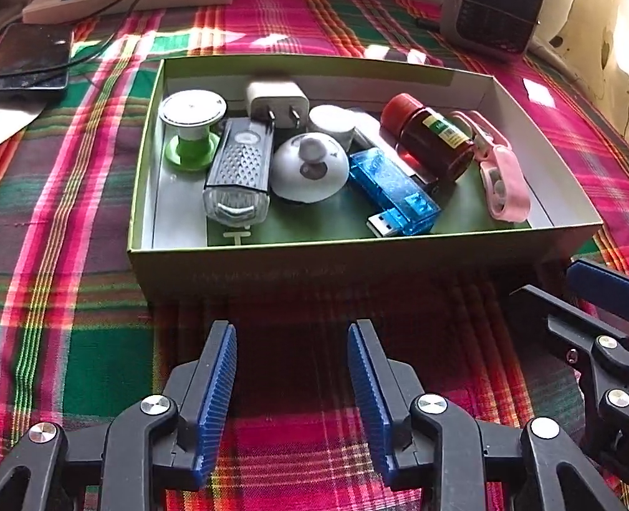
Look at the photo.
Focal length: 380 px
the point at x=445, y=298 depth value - 0.174 m.
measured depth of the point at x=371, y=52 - 0.313 m.
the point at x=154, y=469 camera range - 0.066 m.
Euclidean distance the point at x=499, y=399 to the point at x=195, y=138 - 0.193 m.
